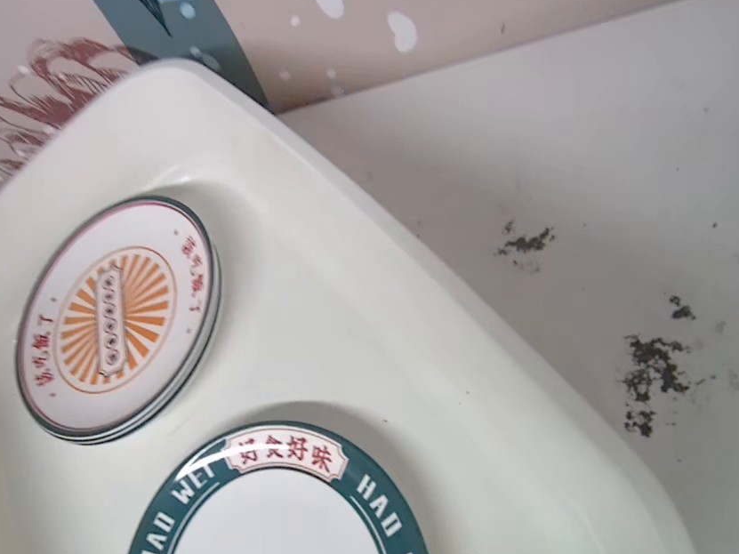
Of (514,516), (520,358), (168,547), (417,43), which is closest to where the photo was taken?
(520,358)

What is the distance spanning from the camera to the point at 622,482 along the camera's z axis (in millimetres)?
211

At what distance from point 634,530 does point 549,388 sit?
4.9 cm

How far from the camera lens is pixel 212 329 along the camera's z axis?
0.38m

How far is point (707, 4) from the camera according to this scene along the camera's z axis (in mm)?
408

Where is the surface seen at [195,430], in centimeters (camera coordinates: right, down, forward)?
(-11.3, 9.3, 36.7)

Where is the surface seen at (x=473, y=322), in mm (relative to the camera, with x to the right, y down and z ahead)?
(38, 18, 253)

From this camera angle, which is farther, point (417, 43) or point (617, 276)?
point (417, 43)

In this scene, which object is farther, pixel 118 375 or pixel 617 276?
pixel 118 375

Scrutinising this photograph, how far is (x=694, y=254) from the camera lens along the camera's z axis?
1.109ft

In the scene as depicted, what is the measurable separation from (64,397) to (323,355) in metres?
0.19

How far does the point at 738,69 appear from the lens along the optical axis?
15.00 inches

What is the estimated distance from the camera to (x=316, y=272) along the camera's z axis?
39.1 cm

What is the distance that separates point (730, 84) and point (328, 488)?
0.948 feet

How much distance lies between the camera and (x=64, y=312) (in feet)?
1.42

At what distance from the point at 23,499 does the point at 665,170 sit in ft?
1.46

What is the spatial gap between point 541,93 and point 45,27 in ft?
1.18

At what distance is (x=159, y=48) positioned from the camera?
0.46 meters

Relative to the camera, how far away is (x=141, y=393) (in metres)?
0.37

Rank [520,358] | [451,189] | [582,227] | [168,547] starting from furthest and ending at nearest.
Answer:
[451,189] > [582,227] > [168,547] > [520,358]

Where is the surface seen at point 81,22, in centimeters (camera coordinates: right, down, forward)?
(-22.0, -18.1, 44.0)

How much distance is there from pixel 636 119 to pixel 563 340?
0.423ft

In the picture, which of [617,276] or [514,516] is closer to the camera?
[514,516]
